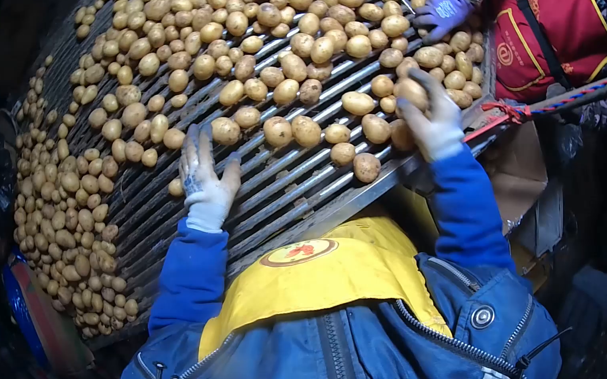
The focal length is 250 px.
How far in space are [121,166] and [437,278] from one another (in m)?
0.636

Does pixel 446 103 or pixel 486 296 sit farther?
pixel 446 103

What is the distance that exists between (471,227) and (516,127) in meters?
0.514

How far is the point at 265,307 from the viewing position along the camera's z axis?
16.3 centimetres

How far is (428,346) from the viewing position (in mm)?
110

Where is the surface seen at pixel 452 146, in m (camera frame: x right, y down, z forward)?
(0.200, -0.055, 0.280)

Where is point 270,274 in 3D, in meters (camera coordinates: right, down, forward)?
(-0.030, 0.078, 0.214)

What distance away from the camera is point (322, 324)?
15.5 centimetres

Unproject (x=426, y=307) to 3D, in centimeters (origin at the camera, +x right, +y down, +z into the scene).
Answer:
(10.4, 9.9, 16.9)

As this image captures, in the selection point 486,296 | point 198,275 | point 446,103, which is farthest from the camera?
point 198,275

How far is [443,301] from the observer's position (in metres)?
0.170

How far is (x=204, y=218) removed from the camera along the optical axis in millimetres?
347

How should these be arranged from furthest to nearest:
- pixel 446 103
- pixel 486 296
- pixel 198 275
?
pixel 198 275 > pixel 446 103 > pixel 486 296

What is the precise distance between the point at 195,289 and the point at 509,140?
87.8cm

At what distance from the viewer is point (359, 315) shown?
0.150 m

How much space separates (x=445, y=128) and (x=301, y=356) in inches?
11.88

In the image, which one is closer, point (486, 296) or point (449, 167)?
point (486, 296)

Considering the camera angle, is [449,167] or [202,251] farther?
[202,251]

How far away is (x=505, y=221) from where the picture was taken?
0.482m

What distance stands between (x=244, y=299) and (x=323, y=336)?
0.070 metres

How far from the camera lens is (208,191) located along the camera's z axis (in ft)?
1.137

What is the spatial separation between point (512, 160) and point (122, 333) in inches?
51.76

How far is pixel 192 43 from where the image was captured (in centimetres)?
40.8
